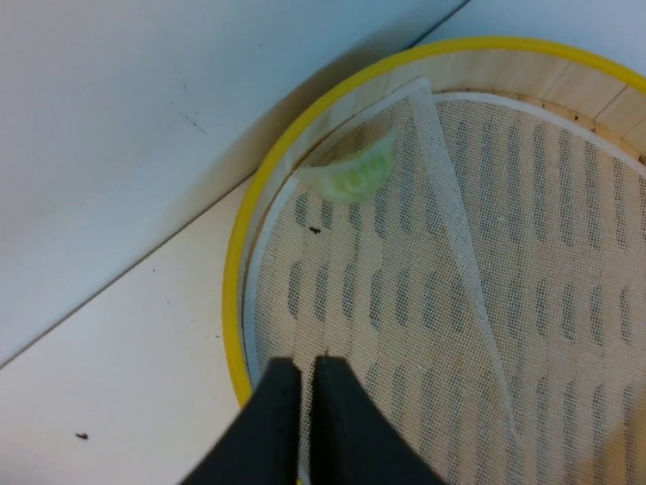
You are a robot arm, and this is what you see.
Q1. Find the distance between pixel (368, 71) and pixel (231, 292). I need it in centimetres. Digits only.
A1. 12.5

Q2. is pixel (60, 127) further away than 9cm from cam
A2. yep

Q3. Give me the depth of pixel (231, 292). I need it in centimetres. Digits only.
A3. 27.3

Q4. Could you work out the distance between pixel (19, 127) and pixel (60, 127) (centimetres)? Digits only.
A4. 1.5

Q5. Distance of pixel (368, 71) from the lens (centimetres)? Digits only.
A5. 29.7

